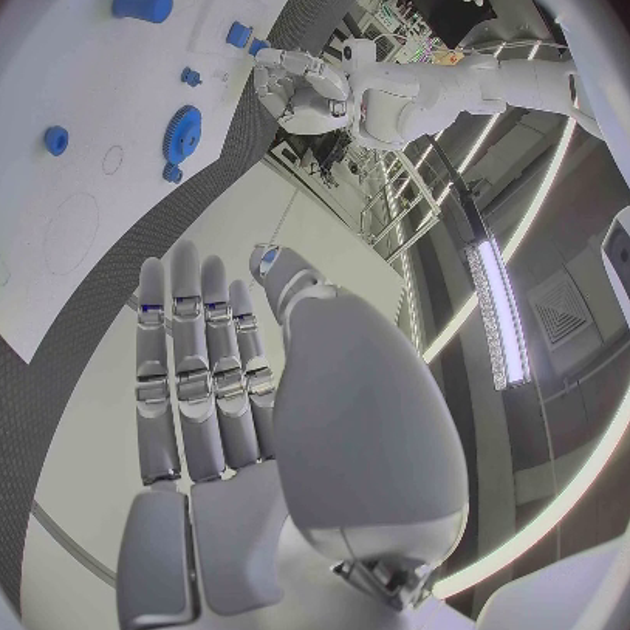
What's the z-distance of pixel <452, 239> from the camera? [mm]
About 2517 millimetres
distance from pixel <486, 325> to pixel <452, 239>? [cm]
About 258.9 centimetres
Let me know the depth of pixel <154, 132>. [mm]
About 150 millimetres
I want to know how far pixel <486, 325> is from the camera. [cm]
About 51.4 centimetres
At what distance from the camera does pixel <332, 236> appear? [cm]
About 133.0 centimetres
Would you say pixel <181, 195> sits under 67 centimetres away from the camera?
Yes
